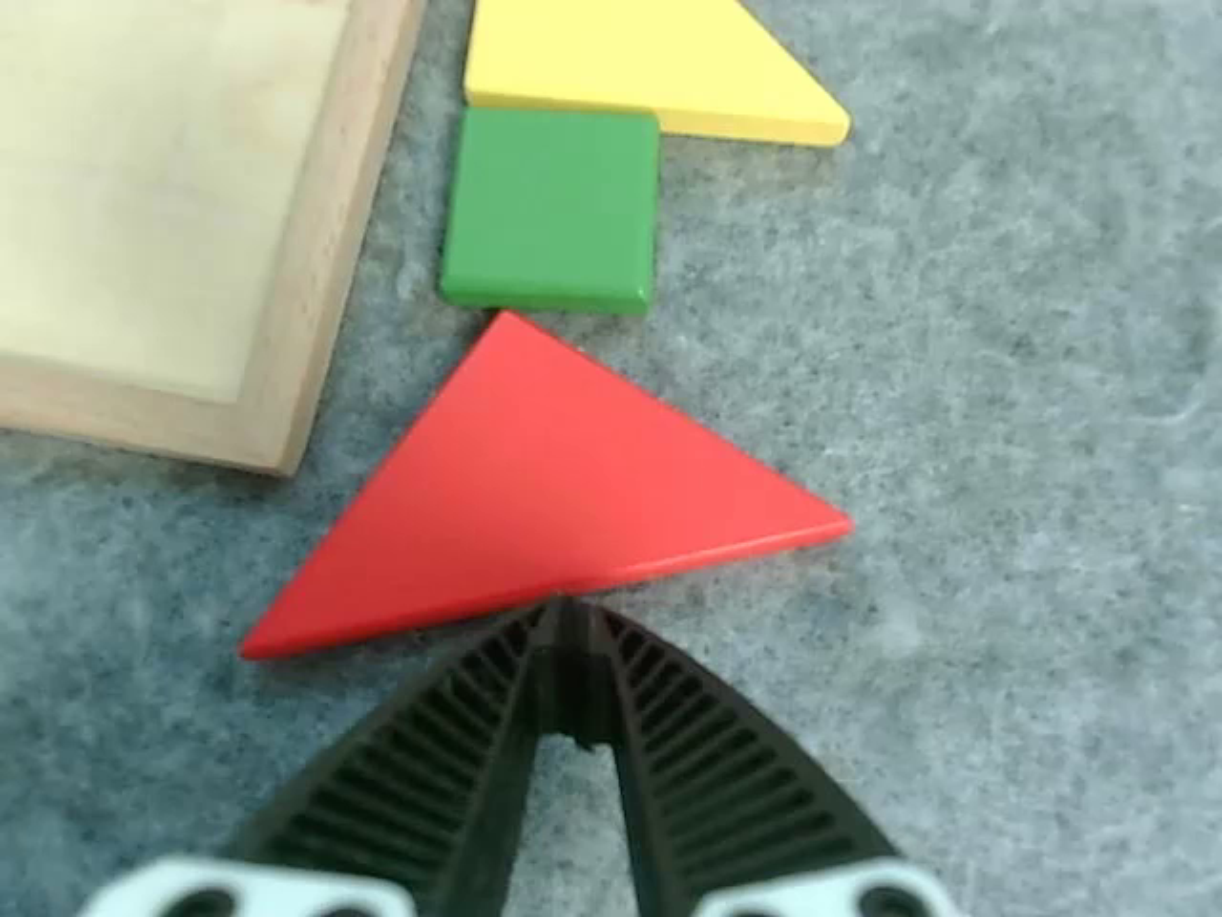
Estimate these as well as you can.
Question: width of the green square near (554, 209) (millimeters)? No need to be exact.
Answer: approx. 34 millimeters

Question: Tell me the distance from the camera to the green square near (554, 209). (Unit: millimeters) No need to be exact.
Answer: approx. 142 millimeters

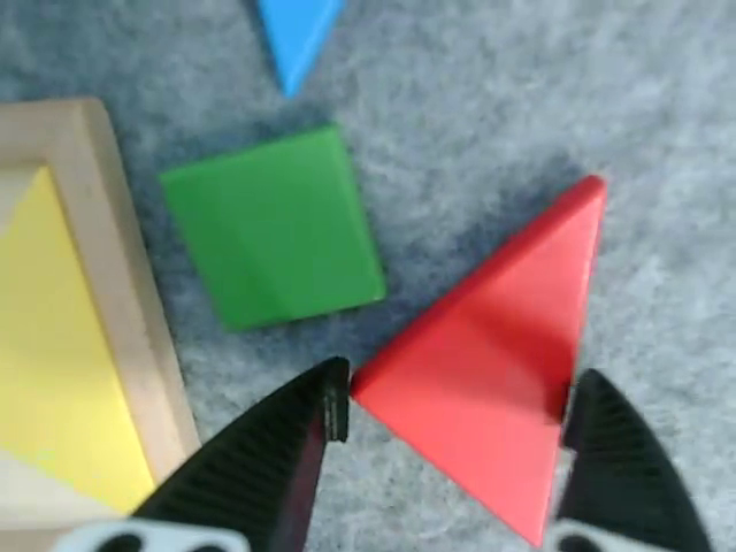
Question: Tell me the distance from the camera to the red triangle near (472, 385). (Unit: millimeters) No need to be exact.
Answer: approx. 114 millimeters

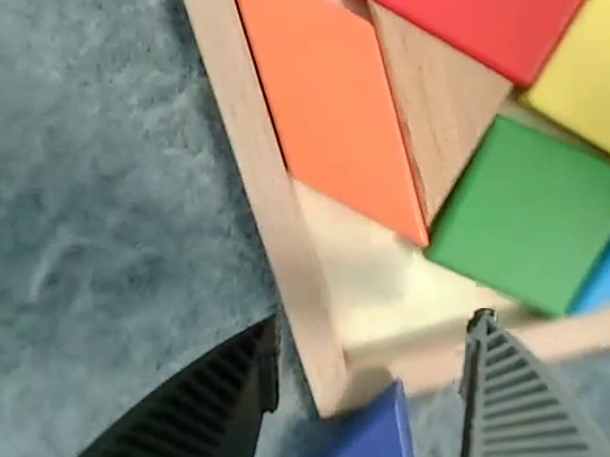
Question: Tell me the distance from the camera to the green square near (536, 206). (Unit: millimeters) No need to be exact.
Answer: approx. 131 millimeters

